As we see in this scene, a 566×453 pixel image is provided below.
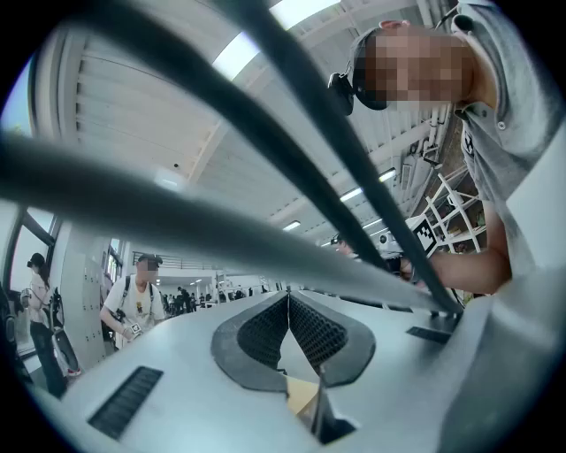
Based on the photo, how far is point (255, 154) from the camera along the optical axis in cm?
160.9
